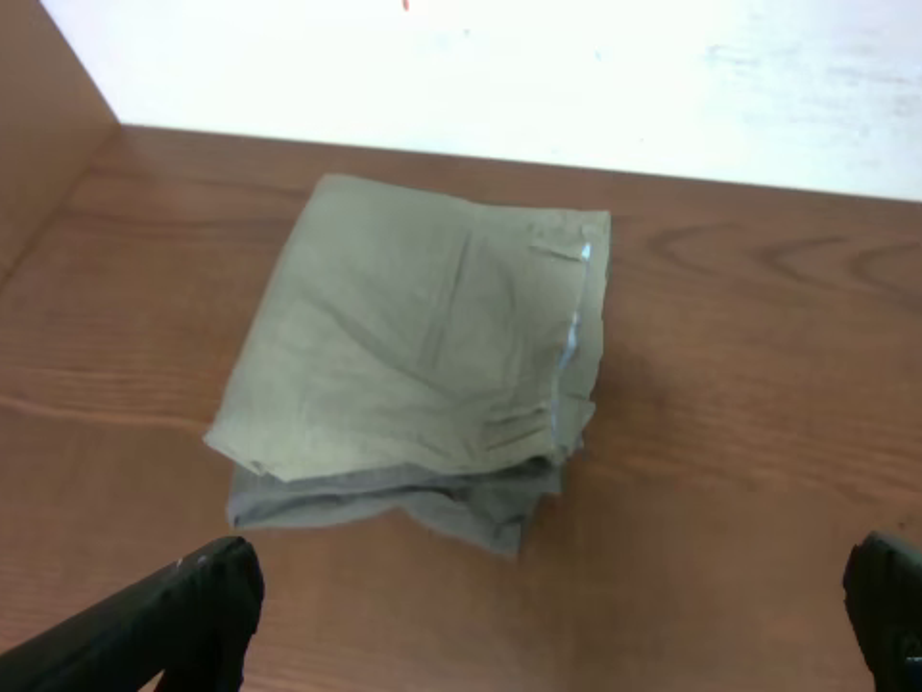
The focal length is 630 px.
**Question:** To pick up the khaki-green trousers near <425, 346>, how wide is it across? Tell me briefly.
**Answer:** Somewhere near 10.7 inches.

**Question:** i need the depth for the khaki-green trousers near <425, 346>
Tell me briefly.
**Answer:** Roughly 19.8 inches from the viewpoint.

